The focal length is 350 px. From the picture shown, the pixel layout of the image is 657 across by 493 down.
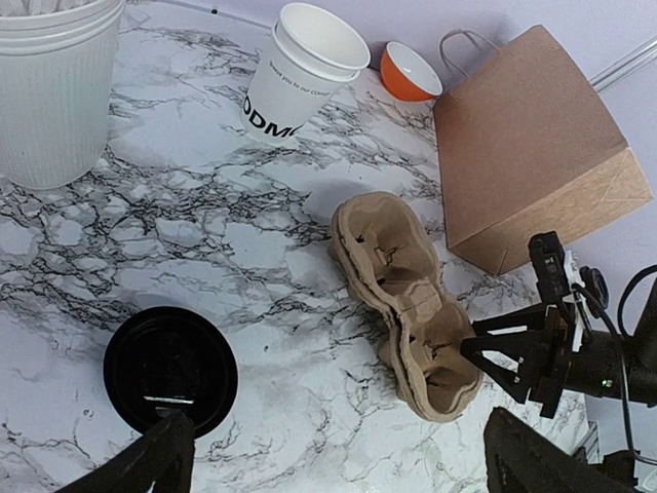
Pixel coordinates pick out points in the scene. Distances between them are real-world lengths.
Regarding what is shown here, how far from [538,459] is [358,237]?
28.2cm

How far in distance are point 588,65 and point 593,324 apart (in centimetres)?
57.7

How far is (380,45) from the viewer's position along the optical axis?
1.682 feet

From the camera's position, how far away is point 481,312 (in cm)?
43.5

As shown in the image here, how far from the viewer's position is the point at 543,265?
23.1 centimetres

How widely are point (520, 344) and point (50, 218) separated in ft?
1.255

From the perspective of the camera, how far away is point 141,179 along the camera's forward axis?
0.252 m

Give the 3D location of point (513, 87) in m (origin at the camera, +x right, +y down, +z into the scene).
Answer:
(0.254, -0.235, 0.410)

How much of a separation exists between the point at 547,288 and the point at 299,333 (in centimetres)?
20.5

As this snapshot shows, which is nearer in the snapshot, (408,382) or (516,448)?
(516,448)

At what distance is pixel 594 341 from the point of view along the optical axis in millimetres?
228

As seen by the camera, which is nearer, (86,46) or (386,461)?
(86,46)

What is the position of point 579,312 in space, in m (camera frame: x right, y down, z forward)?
(0.201, 0.049, 0.234)

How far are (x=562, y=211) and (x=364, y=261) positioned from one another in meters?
0.250

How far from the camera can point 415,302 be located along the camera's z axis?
0.290m

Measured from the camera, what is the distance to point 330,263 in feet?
1.073

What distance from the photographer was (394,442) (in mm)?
289

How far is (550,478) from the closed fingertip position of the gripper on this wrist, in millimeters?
60

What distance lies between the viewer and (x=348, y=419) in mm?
274

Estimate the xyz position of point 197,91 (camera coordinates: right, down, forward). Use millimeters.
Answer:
(-143, -167, 315)

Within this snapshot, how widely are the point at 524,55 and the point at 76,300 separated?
603mm

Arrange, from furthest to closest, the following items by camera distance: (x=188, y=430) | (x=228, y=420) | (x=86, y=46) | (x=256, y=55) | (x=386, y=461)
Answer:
(x=256, y=55) > (x=386, y=461) > (x=228, y=420) > (x=86, y=46) > (x=188, y=430)

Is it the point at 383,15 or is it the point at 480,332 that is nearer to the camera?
the point at 480,332

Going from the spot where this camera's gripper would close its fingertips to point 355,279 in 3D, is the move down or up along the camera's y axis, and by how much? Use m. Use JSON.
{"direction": "up", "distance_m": 0.031}

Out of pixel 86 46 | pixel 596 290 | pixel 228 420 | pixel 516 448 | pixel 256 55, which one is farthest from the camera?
pixel 596 290

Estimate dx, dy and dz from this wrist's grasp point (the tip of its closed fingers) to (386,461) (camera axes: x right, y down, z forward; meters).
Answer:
(0.046, 0.138, 0.184)

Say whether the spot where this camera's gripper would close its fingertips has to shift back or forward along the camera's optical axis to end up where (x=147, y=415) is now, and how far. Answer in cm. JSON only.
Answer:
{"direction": "forward", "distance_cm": 9.0}
